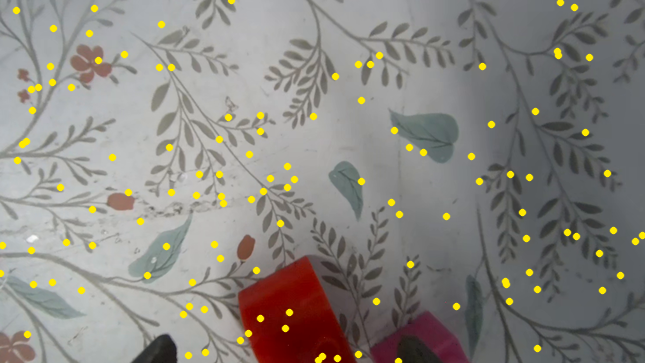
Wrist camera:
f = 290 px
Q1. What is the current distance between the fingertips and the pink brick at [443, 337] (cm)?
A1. 6.4 cm.

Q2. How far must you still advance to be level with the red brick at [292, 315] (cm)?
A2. 1.4 cm.

